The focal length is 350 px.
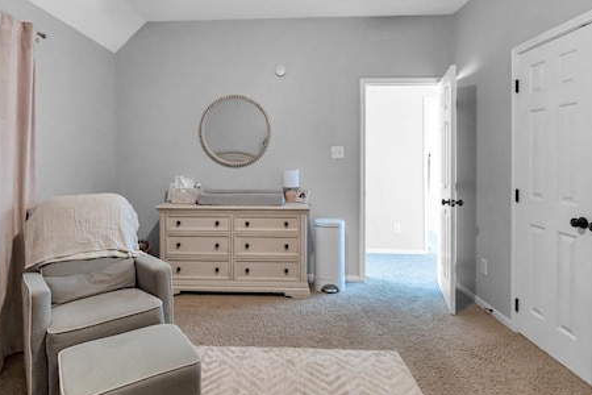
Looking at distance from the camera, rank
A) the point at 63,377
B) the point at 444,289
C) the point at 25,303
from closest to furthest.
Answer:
the point at 63,377, the point at 25,303, the point at 444,289

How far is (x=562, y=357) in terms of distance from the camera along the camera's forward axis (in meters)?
2.17

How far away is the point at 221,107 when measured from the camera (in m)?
3.60

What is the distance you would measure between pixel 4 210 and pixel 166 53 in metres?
2.21

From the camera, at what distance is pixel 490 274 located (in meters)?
2.92

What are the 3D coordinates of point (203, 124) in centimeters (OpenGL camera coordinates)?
(-96, 76, -360)

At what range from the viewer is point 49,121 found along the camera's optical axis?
8.53 ft

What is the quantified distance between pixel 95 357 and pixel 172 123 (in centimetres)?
264

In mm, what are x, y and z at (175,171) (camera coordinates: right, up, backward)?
(-1263, 274, -3650)

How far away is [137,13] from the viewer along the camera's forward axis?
331cm

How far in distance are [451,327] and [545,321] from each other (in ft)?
1.90

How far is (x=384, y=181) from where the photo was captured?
496 cm

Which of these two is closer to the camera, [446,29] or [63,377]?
[63,377]

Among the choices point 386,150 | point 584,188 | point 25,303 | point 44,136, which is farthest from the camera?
point 386,150

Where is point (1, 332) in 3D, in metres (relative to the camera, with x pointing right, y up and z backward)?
(-1.70, -0.78, -2.02)

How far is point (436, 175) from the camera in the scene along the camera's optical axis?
4.92 m

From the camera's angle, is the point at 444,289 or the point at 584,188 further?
the point at 444,289

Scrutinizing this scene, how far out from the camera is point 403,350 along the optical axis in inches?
91.6

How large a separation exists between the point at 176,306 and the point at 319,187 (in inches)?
68.3

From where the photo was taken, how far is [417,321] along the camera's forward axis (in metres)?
2.75

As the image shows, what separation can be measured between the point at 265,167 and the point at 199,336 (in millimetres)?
1747

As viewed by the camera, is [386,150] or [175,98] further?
[386,150]

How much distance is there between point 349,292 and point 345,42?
2.45 metres
